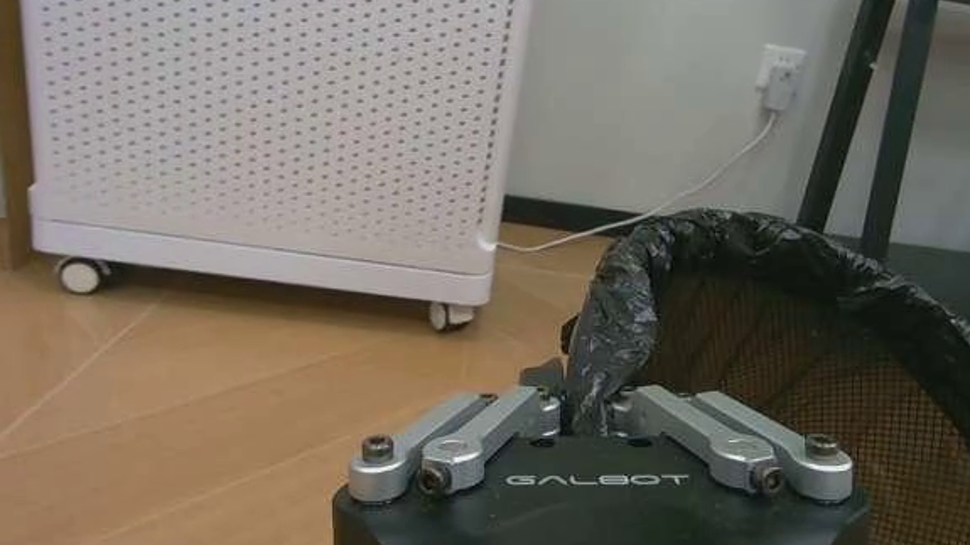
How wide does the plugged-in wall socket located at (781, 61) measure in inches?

3.0 inches

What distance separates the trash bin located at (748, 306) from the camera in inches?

10.9 inches

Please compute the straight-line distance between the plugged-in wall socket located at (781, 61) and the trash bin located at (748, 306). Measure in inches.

45.0 inches

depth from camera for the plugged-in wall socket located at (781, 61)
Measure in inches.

51.0 inches

